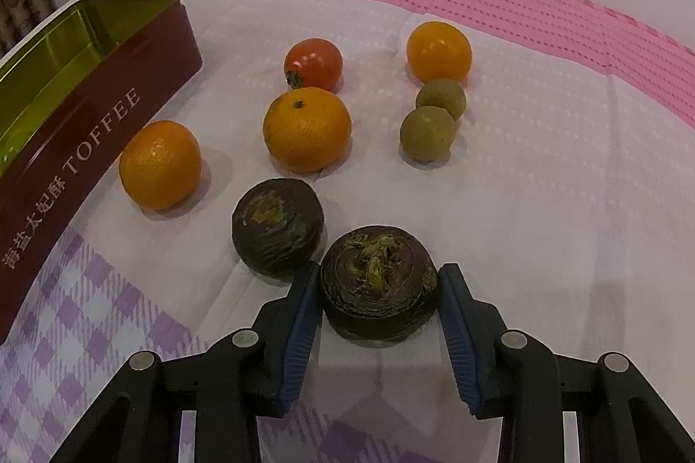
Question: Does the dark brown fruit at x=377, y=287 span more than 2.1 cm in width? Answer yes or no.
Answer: Yes.

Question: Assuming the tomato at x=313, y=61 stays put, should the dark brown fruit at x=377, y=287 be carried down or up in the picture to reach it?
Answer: Up.

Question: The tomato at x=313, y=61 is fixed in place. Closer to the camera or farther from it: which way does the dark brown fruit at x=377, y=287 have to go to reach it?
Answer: Farther.

